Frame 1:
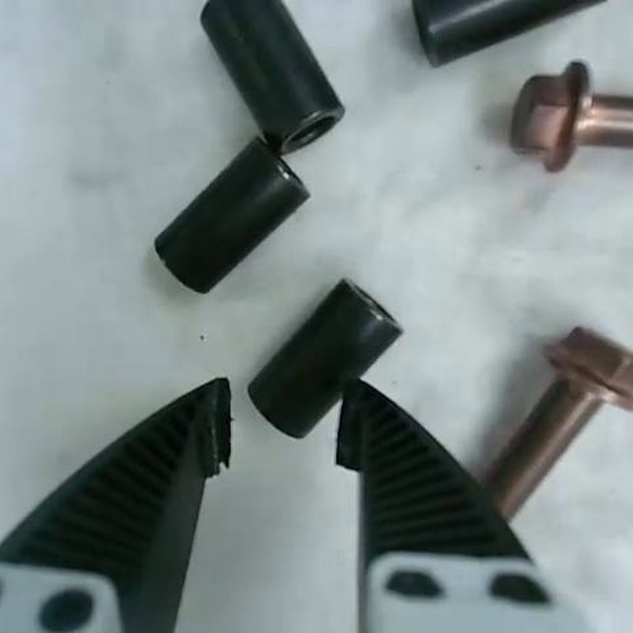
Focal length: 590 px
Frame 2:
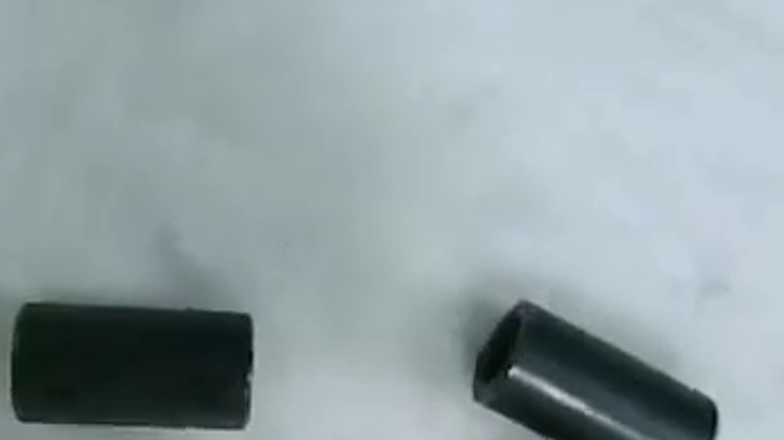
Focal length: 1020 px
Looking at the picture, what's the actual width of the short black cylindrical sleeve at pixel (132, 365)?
1.7 cm
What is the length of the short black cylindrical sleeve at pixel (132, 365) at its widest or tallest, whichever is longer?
3.4 cm
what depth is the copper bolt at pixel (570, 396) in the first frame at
11.5 cm
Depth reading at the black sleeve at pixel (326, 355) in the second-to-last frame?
12.6 cm
